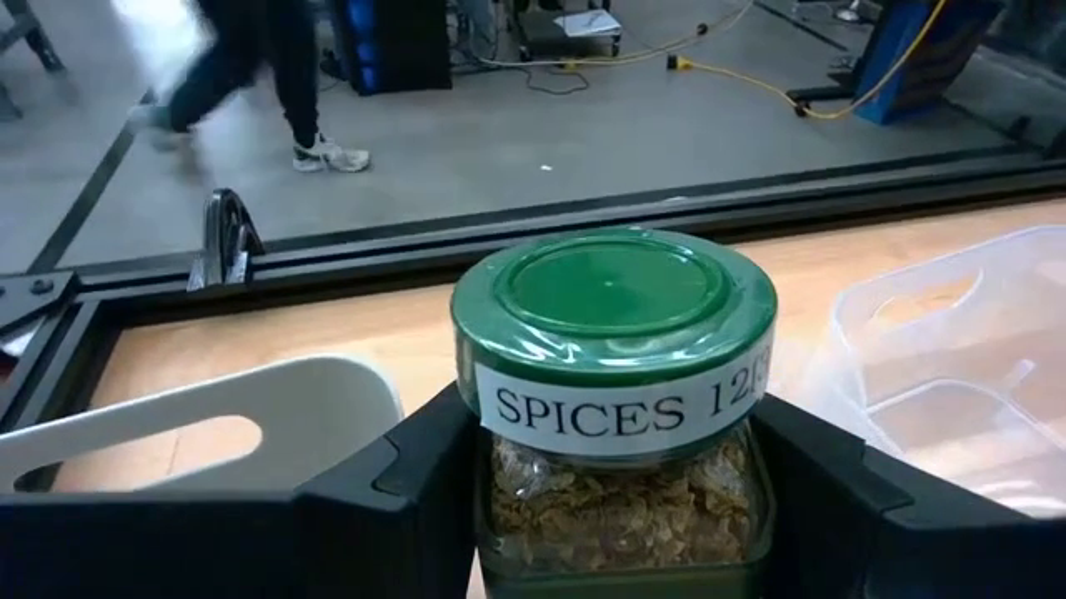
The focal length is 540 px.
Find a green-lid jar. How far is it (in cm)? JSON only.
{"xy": [612, 318], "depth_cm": 7.2}
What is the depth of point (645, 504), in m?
0.074
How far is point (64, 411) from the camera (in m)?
0.222
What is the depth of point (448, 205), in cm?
204.3
